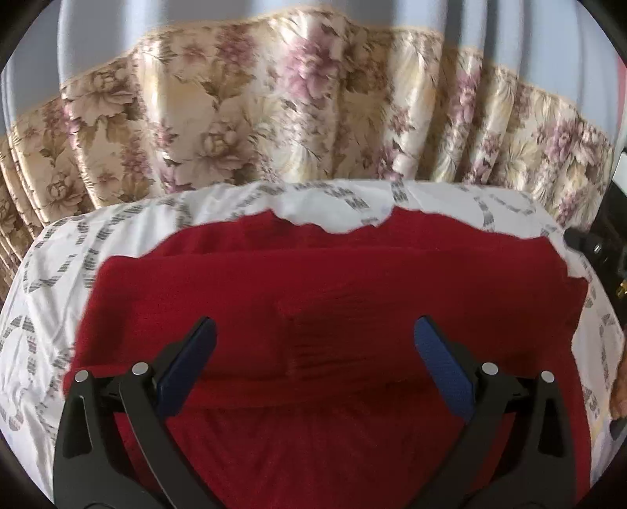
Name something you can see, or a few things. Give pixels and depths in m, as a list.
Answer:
- dark red ribbed knit sweater [333,305]: 0.139 m

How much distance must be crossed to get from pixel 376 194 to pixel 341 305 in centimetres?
19.5

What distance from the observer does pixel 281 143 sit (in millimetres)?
387

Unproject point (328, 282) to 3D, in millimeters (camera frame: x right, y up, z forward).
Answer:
(9, -19, 150)

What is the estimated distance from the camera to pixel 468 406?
0.05m

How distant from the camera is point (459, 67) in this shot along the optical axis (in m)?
0.29

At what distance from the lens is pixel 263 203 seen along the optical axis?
0.26 meters

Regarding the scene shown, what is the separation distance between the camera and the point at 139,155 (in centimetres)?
40.5

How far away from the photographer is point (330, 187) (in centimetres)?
29.7

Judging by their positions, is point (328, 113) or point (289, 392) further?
point (328, 113)

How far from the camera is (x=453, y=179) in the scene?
451mm

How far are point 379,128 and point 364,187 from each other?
232mm

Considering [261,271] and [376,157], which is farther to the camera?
[376,157]

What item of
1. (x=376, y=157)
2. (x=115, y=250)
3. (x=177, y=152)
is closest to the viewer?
(x=115, y=250)

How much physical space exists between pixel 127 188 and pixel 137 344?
1.573 feet

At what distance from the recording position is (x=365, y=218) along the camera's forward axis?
0.26 meters

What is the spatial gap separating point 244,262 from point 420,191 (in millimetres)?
257

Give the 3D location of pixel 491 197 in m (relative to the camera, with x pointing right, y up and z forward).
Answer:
(0.297, 0.089, 0.318)
